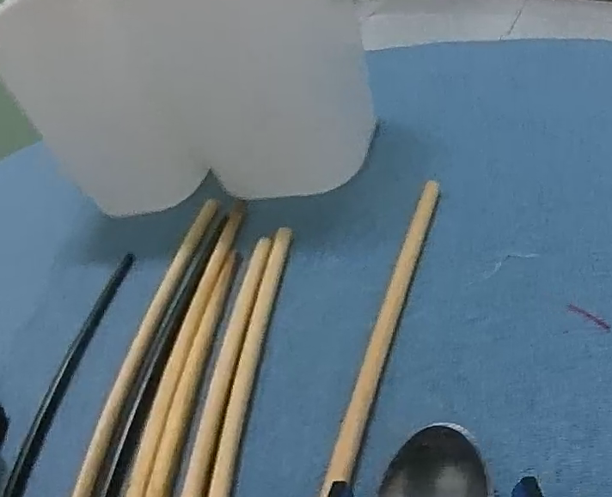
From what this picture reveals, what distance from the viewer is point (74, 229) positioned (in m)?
0.263

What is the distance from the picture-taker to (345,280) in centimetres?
17.1

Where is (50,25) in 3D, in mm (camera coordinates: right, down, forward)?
(-90, -79, 154)

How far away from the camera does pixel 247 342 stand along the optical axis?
0.532ft

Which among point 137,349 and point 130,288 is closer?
point 137,349

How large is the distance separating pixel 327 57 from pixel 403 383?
10.4 cm

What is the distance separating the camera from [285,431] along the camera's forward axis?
0.141 metres

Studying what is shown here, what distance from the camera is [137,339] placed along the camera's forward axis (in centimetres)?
18.0

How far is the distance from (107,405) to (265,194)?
0.094 m

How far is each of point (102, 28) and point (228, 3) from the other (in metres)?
0.051

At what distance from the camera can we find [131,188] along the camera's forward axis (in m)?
0.217

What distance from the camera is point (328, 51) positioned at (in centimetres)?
16.1

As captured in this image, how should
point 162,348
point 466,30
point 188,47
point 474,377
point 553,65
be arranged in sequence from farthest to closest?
point 466,30 → point 553,65 → point 162,348 → point 188,47 → point 474,377

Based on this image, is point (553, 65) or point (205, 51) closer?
point (205, 51)

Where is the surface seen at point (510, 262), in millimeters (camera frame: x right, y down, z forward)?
(62, 3, 154)

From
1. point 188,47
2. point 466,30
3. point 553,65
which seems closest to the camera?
point 188,47

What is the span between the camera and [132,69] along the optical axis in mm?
174

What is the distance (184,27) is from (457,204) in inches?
4.30

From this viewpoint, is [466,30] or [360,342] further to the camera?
[466,30]

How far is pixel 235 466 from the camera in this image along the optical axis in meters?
0.139

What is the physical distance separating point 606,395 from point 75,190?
29.1cm

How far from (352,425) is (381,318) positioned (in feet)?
0.112

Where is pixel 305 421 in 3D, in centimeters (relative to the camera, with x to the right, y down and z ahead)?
(-0.1, 4.7, 14.0)
